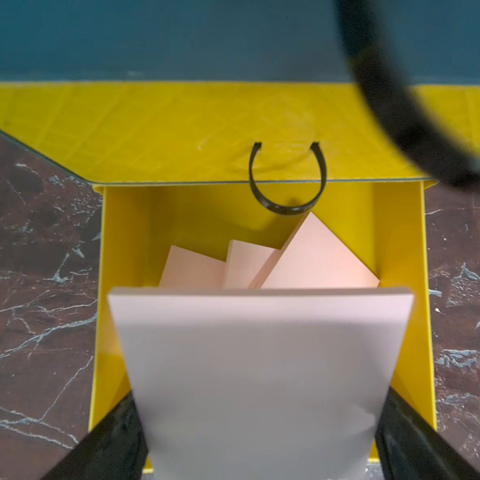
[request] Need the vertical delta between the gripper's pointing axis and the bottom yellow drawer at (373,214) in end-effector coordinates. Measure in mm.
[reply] up by 8 mm
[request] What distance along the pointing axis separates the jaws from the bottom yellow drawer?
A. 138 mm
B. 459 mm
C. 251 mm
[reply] A.
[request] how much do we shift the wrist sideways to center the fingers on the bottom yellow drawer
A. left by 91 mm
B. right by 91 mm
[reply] B.
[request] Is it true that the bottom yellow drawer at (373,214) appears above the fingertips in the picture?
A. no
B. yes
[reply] B.
